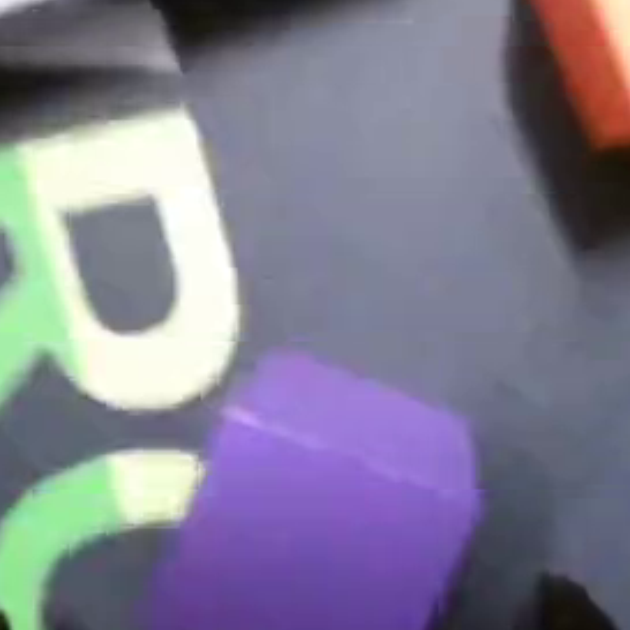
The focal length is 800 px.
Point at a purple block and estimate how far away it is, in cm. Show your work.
Position in the image: (303, 580)
Edges: (196, 496), (444, 596)
Apparent size = sqrt((444 - 196)^2 + (596 - 496)^2) = 267 px
Real size: about 3.0 cm
Distance = focal length * real size / apparent size = 800 * 3.0 / 267 = 9.0 cm
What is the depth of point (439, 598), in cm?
9.0
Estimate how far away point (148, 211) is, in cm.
11.2
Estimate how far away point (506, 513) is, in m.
0.123
